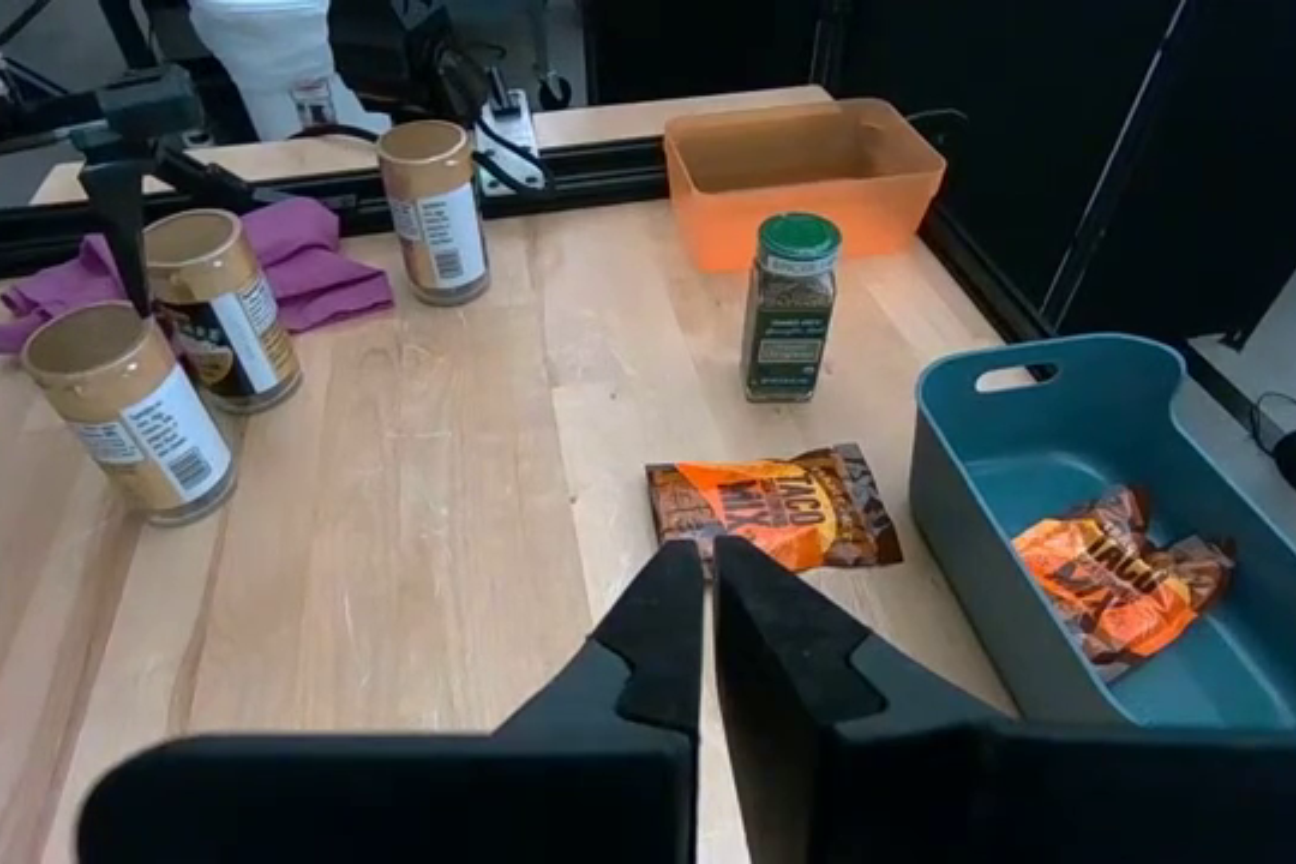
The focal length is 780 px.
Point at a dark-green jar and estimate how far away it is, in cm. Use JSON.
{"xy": [790, 308], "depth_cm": 42.5}
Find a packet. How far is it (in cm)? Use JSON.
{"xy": [800, 502], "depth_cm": 40.6}
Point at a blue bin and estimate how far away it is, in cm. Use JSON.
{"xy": [1275, 663], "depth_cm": 33.8}
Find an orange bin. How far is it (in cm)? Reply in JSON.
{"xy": [831, 159], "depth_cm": 65.7}
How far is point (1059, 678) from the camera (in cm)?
29.0
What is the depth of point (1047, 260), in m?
1.55
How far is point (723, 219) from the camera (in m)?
0.54
